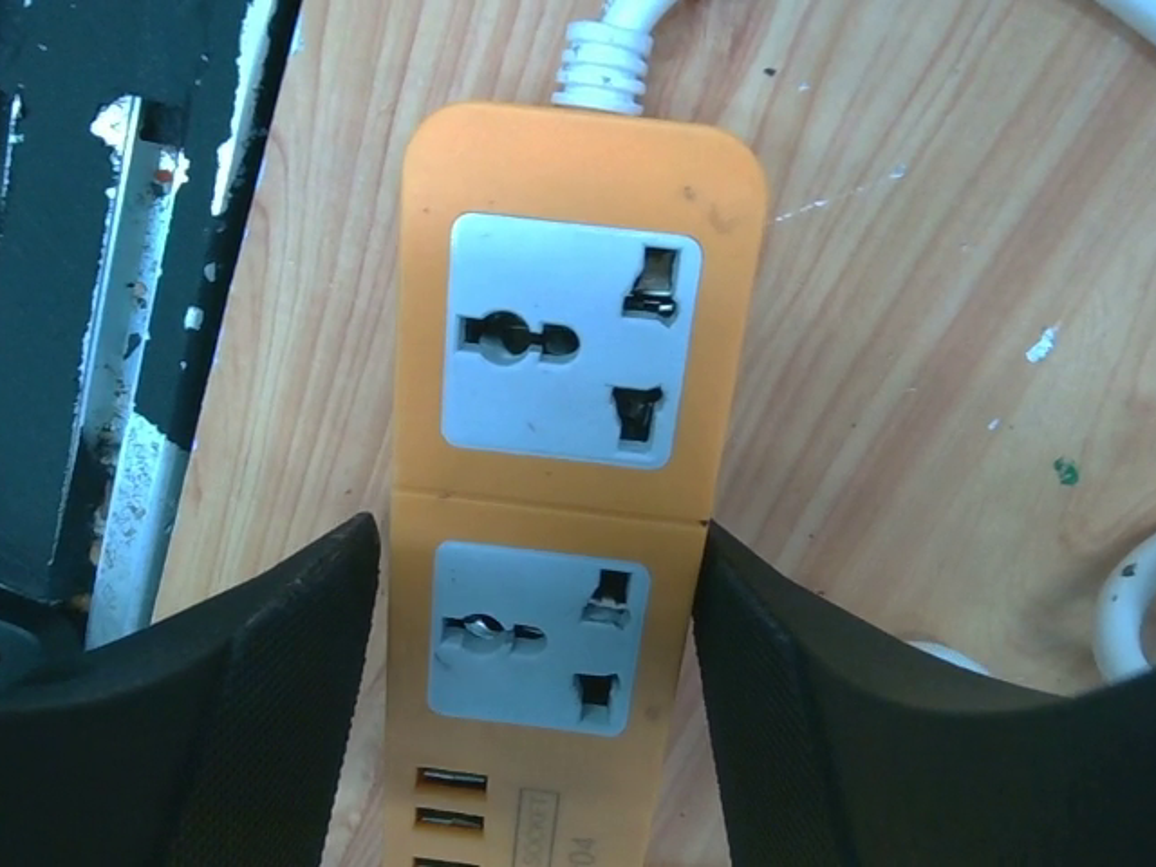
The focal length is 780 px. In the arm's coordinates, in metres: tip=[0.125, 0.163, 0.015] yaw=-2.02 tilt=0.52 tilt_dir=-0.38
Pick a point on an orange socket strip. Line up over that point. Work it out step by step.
Orange socket strip: at (513, 795)
Spot straight below the gripper: (530, 531)
Offset right in the picture: about -0.001 m
Offset up in the picture: about -0.039 m
Picture right, in the arm's axes = (cos(yaw), sin(yaw)) = (cos(-2.02), sin(-2.02)) = (-0.434, -0.901)
Picture up, in the arm's axes = (-sin(yaw), cos(yaw)) = (0.901, -0.434)
Move = offset right * picture right + offset up * picture up = -0.001 * (-0.434, -0.901) + (-0.039) * (0.901, -0.434) = (-0.035, 0.018) m
New position = tip + move = (0.125, 0.163) + (-0.035, 0.018) = (0.090, 0.181) m
Length of the move = sqrt((-0.035)^2 + 0.018^2) = 0.039 m
Already lined up (within 0.02 m)? 0.039 >= 0.02, so no
